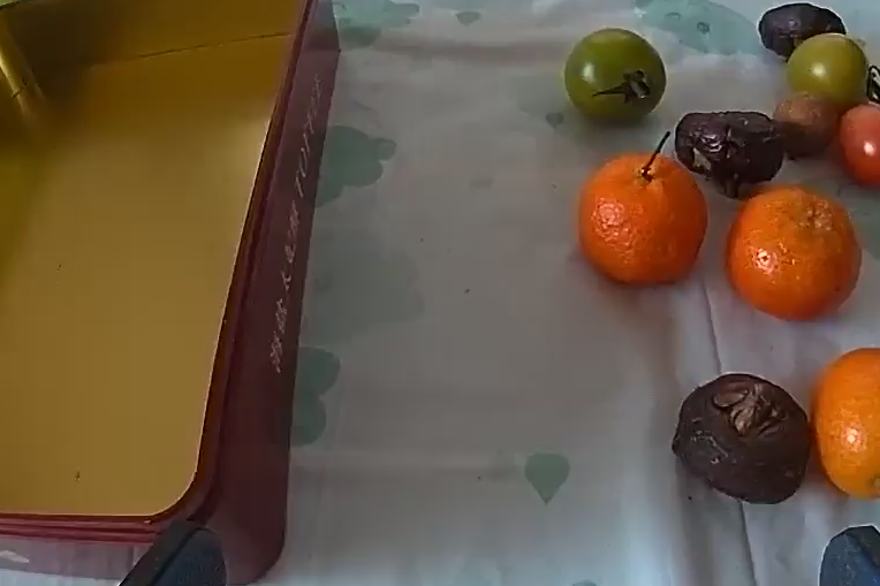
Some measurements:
Measured horizontally, which is nearer the left border of the photo: the red tomato at (878, 142) or the dark brown wrinkled round fruit at (744, 433)?
The dark brown wrinkled round fruit.

Which way, right or left, would the green tomato at (616, 74) travel in the picture if someone kicked it straight at the red tomato at (878, 142)?
Right.

Reading the image from its top edge downward, does the green tomato at (616, 74) come before the dark brown wrinkled round fruit at (744, 433)?
Yes.

